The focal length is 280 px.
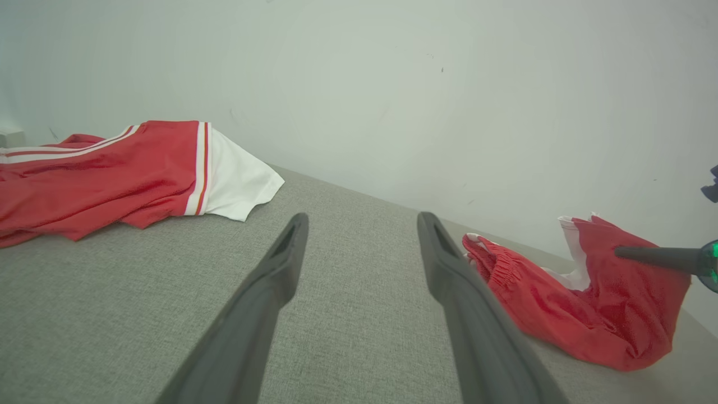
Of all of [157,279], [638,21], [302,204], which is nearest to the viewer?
[157,279]

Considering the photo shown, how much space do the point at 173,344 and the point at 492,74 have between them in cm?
65.6

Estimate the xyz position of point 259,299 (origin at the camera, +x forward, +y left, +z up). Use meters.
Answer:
(0.070, 0.026, -0.022)

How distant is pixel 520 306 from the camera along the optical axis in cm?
29.1

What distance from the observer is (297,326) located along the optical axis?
0.22 metres

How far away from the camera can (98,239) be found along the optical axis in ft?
0.78

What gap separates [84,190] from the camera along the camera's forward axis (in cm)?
25.5

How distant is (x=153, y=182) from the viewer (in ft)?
0.90

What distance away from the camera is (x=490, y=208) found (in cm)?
65.9

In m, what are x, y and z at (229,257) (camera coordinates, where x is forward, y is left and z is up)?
(0.260, 0.126, -0.042)

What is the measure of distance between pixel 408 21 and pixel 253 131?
1.295 feet

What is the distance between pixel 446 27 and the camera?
515 mm

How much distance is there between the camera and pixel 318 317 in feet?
0.76

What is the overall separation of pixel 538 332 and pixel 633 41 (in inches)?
24.03

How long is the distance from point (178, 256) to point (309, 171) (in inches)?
16.74

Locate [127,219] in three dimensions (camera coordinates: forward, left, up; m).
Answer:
(0.254, 0.225, -0.005)

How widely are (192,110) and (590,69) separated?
0.85m

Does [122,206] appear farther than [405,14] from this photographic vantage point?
No

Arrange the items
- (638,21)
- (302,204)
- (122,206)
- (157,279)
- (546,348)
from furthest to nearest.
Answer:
(638,21) → (302,204) → (546,348) → (122,206) → (157,279)

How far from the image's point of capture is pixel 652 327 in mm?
279

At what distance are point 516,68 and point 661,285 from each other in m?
0.45

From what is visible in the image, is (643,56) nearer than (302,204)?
No

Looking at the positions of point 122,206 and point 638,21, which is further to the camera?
point 638,21
